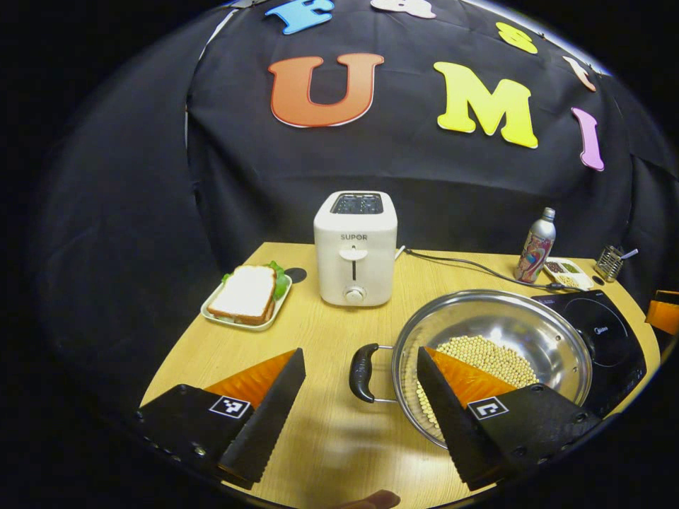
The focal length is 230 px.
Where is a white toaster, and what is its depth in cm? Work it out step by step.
Location: (355, 223)
Endpoints: (315, 248), (395, 248)
Size in pixels = 395 - 315 = 80 px
Actual size ~ 10.7 cm
Depth = focal length * actual size / size in pixels = 230 * 10.7 / 80 = 30.8 cm
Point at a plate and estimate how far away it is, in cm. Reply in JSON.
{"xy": [210, 317], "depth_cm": 28.0}
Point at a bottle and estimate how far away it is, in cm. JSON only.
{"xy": [540, 239], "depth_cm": 36.2}
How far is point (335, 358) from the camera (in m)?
0.261
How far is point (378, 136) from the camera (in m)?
0.518
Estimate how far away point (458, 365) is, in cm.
11.7
